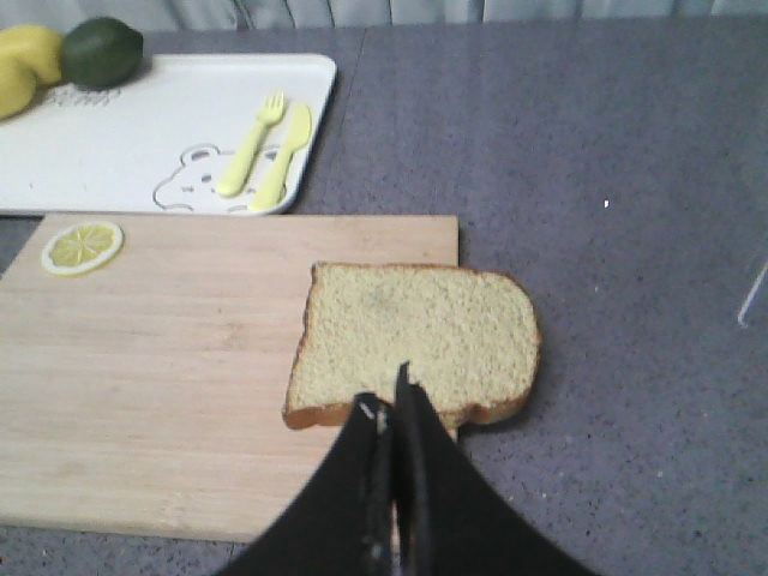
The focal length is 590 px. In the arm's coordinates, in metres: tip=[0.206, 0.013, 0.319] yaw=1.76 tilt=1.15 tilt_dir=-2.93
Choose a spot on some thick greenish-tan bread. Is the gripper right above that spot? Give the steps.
Thick greenish-tan bread: pixel (414, 337)
Spot straight below the gripper: below the image
Gap right in the image ≈ 0.003 m
Gap up in the image ≈ 0.159 m
Image right, in the arm's axes = (cos(yaw), sin(yaw)) = (cos(1.76), sin(1.76)) = (-0.188, 0.982)
Image up, in the arm's axes = (-sin(yaw), cos(yaw)) = (-0.982, -0.188)
Move = gap right · image right + gap up · image up = 0.003 · (-0.188, 0.982) + 0.159 · (-0.982, -0.188) = (-0.157, -0.027) m
New position = tip + move = (0.206, 0.013) + (-0.157, -0.027) = (0.049, -0.014) m
Distance to move = √((-0.157)² + (-0.027)²) = 0.159 m
Lined up (within 0.02 m)? 0.159 ≥ 0.02, so no
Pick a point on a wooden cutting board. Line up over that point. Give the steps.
Wooden cutting board: pixel (169, 373)
Spot straight below the gripper: below the image
Gap right in the image ≈ -0.149 m
Gap up in the image ≈ 0.158 m
Image right, in the arm's axes = (cos(yaw), sin(yaw)) = (cos(1.76), sin(1.76)) = (-0.188, 0.982)
Image up, in the arm's axes = (-sin(yaw), cos(yaw)) = (-0.982, -0.188)
Move = gap right · image right + gap up · image up = -0.149 · (-0.188, 0.982) + 0.158 · (-0.982, -0.188) = (-0.127, -0.176) m
New position = tip + move = (0.206, 0.013) + (-0.127, -0.176) = (0.079, -0.163) m
Distance to move = √((-0.127)² + (-0.176)²) = 0.217 m
Lined up before the move (within 0.02 m)? 0.217 ≥ 0.02, so no
